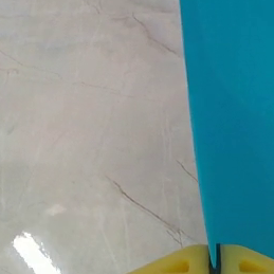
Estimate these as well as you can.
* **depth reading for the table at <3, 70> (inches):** 6.5
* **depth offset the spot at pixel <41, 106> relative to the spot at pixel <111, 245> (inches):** 0.9
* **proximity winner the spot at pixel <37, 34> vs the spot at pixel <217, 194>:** spot at pixel <217, 194>
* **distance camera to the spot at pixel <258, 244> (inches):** 4.4
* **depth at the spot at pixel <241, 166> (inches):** 4.7
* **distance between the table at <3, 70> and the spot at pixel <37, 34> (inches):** 0.7
